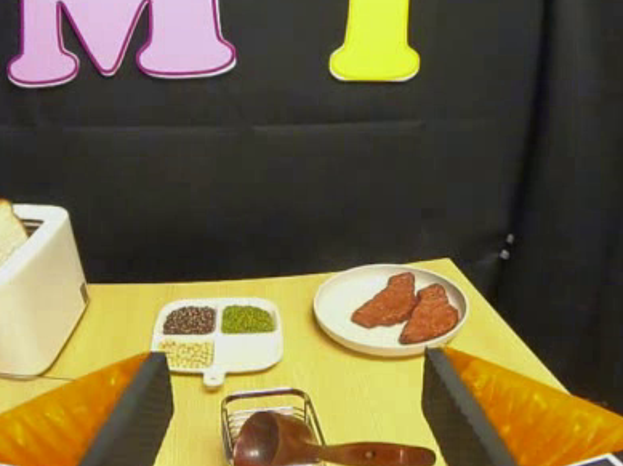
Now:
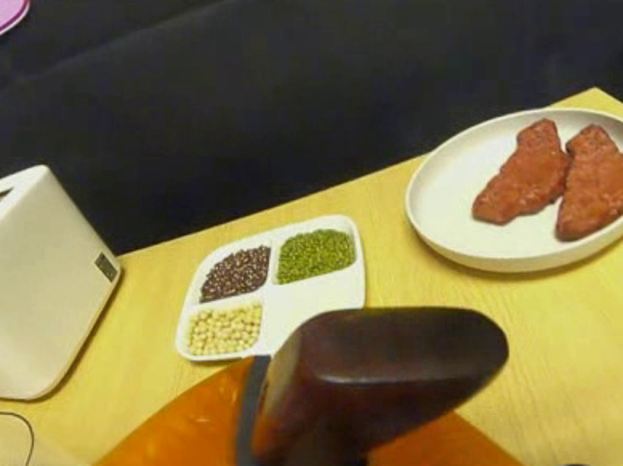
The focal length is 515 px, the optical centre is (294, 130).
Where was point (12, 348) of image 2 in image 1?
[28, 340]
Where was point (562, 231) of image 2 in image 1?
[403, 338]
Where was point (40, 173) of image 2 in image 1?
[63, 215]
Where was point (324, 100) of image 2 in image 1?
[261, 214]
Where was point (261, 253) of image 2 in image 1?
[208, 311]
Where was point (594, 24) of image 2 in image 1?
[467, 209]
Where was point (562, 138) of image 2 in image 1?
[416, 287]
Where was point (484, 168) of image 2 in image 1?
[364, 293]
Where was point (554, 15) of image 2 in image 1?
[440, 194]
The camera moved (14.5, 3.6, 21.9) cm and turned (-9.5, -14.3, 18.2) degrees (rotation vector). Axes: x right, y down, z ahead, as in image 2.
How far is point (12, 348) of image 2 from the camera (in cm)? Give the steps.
Match in image 1: (28, 340)
Lens distortion: too large to triangulate
Estimated depth ≈ 33.7 cm
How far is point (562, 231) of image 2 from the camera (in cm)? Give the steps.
Match in image 1: (403, 338)
Lens distortion: too large to triangulate
Estimated depth ≈ 29.6 cm
